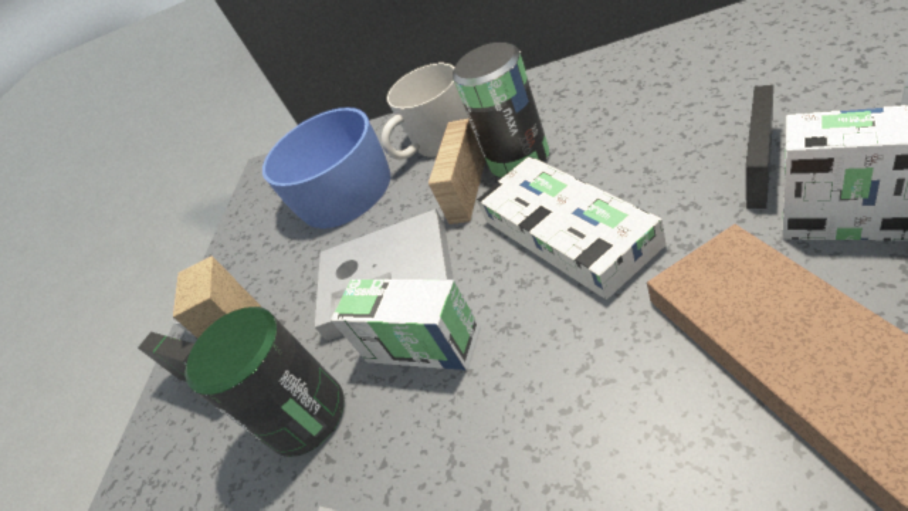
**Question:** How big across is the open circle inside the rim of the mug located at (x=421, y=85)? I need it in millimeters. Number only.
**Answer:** 82

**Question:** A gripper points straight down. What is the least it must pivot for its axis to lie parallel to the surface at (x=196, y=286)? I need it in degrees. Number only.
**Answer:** 90

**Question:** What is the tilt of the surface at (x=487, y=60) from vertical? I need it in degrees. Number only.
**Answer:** 90

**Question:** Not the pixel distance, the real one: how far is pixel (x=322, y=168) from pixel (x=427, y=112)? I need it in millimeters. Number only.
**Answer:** 178

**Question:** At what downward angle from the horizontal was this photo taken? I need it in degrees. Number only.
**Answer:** 42

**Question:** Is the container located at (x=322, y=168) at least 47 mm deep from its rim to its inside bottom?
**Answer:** yes

